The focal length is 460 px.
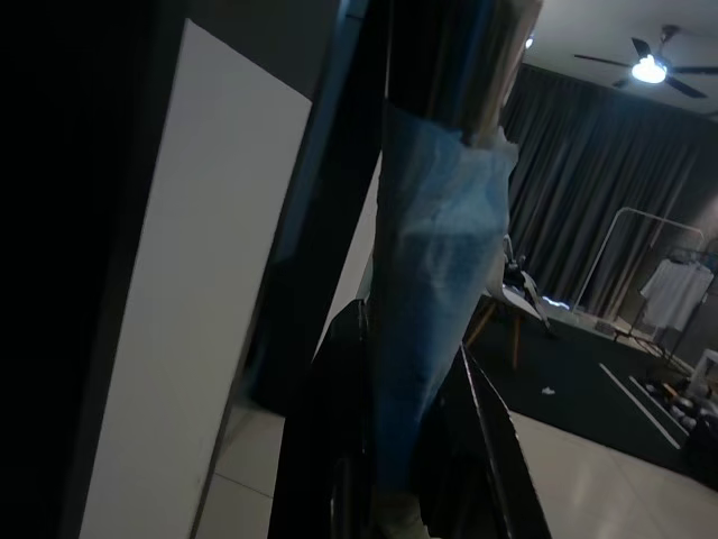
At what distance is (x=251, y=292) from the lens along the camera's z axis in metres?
0.654

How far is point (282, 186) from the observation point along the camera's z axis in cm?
61.1

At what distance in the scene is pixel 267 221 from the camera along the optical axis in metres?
0.610

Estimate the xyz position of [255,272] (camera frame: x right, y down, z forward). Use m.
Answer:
(-0.146, 0.004, 0.634)

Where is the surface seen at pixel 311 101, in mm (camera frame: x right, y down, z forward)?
(-65, -220, 600)

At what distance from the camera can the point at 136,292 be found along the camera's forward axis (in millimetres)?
380

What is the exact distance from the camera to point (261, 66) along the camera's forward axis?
1.402 feet

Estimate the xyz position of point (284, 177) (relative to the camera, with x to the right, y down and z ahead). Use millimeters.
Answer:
(-102, -121, 608)

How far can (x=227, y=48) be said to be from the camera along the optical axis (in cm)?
35.5

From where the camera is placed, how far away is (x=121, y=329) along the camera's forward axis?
379 millimetres

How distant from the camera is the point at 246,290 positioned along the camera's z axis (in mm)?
626

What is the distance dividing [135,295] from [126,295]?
0.012 meters

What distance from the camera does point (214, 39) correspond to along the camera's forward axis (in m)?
0.335
